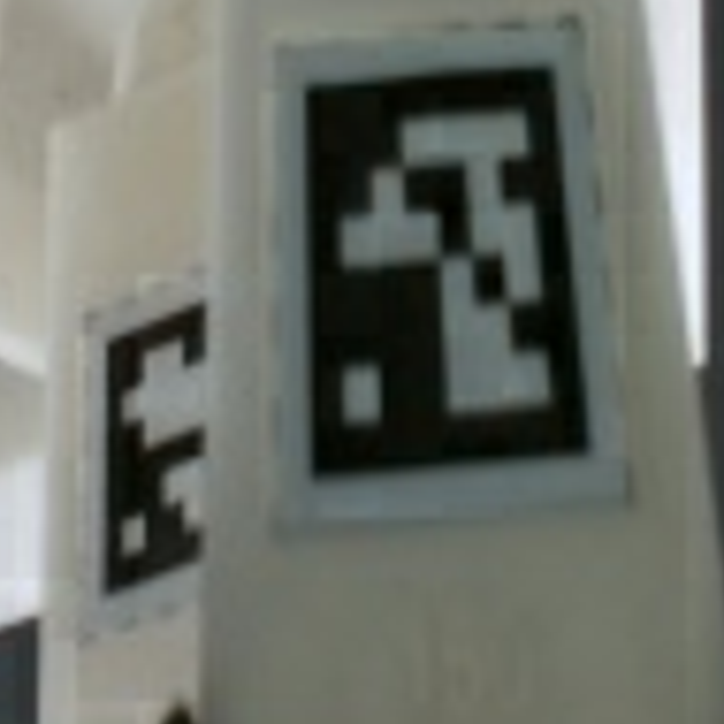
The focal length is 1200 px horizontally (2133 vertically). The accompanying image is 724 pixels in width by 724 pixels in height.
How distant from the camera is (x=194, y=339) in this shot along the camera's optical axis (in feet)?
0.488

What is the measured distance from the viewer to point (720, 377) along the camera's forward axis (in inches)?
9.29

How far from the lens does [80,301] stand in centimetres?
15.4

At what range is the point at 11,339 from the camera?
0.176 meters

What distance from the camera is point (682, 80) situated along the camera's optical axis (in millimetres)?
167

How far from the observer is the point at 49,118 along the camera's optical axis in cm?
18.5

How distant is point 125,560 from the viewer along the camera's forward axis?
14.2cm

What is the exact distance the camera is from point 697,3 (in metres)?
0.161

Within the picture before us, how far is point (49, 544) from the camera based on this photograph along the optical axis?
0.146 m

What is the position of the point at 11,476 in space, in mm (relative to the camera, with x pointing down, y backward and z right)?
(10, -191, -55)
